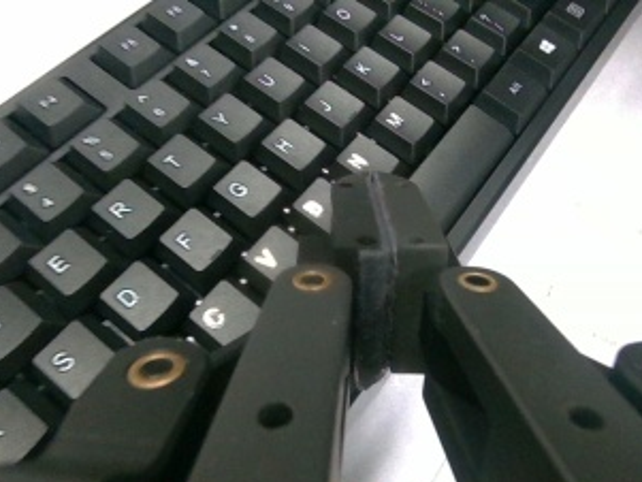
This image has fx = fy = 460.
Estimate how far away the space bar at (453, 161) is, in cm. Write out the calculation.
True size ≈ 1.7 cm
Opposite edges: (436, 147), (481, 183)
Size in the image = √((481 − 436)² + (183 − 147)²) = 58 px
Distance = focal length × true size ÷ size in the image = 460 × 1.7 ÷ 58 = 13.5 cm
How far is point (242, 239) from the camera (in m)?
0.120
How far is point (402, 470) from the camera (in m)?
0.116
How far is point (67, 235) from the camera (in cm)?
11.3
